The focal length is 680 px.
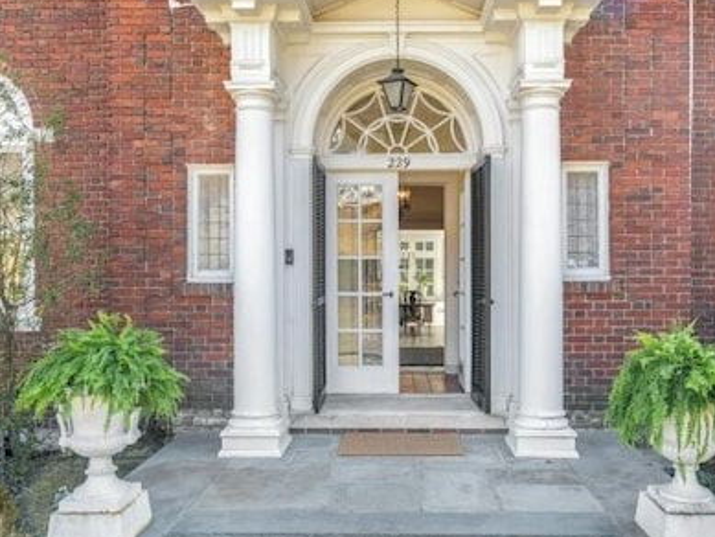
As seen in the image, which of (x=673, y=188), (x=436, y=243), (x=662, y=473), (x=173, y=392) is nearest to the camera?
(x=173, y=392)

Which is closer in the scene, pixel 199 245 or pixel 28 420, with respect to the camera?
pixel 28 420

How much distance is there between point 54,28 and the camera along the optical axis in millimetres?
7121

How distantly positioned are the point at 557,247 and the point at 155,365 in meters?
3.30

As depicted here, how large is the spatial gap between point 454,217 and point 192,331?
142 inches

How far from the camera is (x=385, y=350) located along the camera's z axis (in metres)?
7.17

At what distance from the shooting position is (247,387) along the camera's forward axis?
585 cm

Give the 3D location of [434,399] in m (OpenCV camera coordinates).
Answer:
(0.79, 1.32, 6.93)

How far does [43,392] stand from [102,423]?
1.26ft

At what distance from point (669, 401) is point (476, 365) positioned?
2969 millimetres

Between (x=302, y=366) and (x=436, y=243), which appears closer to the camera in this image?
(x=302, y=366)

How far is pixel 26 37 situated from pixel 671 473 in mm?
7375

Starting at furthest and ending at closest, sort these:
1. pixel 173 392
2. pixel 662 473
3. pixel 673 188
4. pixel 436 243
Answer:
1. pixel 436 243
2. pixel 673 188
3. pixel 662 473
4. pixel 173 392

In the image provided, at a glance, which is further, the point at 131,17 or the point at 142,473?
the point at 131,17

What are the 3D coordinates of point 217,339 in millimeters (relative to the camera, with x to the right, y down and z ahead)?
(-1325, 668, 6630)

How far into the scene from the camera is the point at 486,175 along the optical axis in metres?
6.27

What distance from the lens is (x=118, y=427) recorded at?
4.27 metres

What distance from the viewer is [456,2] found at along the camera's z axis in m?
6.19

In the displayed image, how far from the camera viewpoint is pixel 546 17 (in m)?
5.46

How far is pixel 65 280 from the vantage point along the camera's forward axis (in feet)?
19.5

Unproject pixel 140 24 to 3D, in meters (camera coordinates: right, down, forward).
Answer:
(-2.07, -2.34, 6.54)

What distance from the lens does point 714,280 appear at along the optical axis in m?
6.70

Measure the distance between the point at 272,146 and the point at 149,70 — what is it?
151 centimetres
